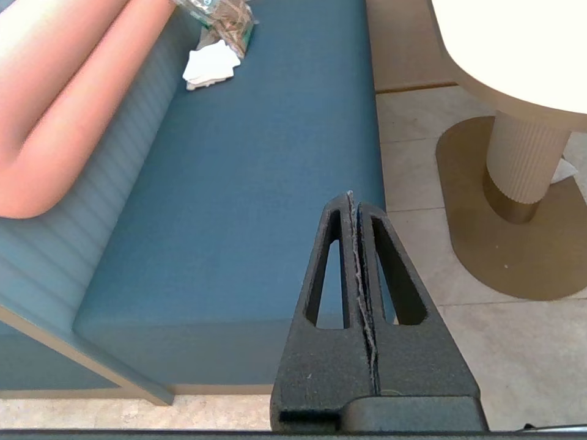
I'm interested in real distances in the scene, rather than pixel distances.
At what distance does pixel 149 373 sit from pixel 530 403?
77.2cm

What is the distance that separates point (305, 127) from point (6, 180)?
0.512 m

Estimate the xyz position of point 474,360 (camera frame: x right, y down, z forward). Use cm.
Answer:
(38.9, 30.4, 83.0)

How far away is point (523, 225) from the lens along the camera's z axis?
1005mm

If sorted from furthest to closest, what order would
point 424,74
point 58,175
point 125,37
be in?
point 424,74
point 125,37
point 58,175

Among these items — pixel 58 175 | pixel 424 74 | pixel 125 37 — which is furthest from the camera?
pixel 424 74

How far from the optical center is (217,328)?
599 millimetres

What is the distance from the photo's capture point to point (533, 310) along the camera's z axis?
2.849 ft

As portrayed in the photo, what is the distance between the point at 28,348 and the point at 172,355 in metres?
0.255

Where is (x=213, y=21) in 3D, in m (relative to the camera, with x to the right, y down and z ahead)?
(-0.212, -0.527, 1.068)

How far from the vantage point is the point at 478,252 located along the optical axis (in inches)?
38.85

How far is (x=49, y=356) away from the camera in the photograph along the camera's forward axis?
0.748m

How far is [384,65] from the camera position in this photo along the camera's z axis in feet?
4.937

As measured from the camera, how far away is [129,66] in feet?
2.604

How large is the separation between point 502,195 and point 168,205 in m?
0.851

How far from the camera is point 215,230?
2.270 feet

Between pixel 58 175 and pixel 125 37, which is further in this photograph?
pixel 125 37

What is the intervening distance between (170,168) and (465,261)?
2.405 ft

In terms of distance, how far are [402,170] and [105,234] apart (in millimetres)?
845

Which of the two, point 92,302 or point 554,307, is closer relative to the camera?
point 92,302

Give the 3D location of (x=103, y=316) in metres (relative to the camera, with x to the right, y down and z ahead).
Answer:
(-0.295, 0.150, 0.625)

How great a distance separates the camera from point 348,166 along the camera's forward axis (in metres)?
0.720

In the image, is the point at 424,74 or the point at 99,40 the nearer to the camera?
the point at 99,40
